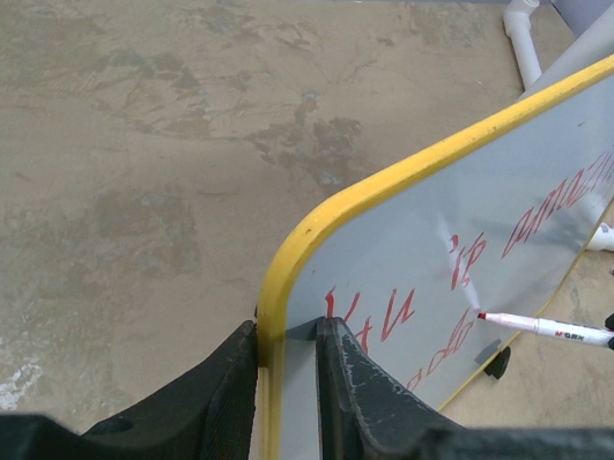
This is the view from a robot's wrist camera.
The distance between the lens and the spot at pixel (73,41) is 45.1 cm.
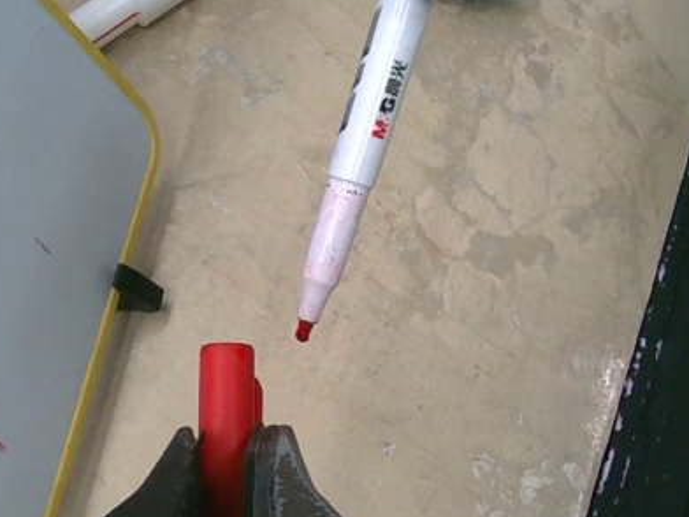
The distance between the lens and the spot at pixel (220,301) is 39.8 cm.
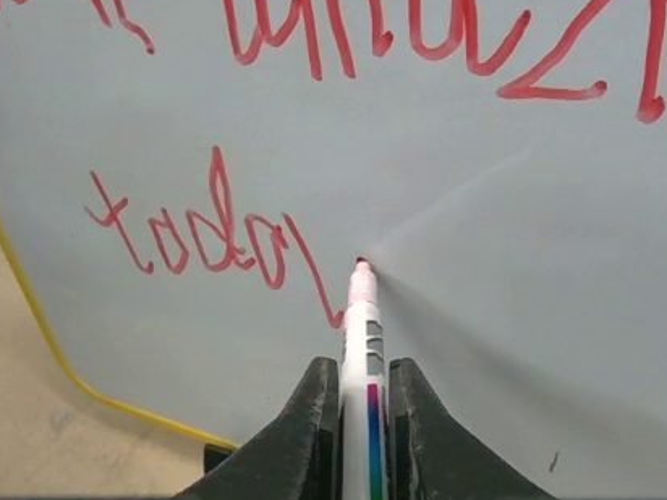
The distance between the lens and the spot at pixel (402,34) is 16.8 cm.
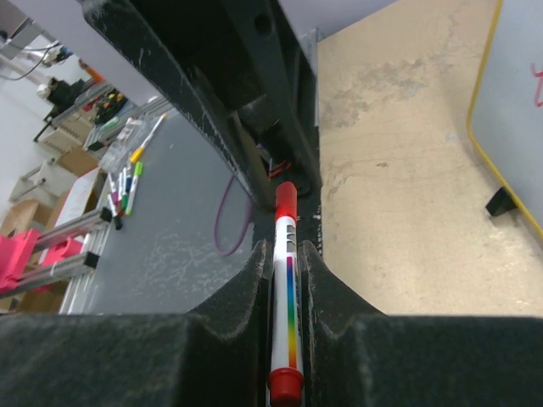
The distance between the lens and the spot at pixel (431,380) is 3.0 cm.
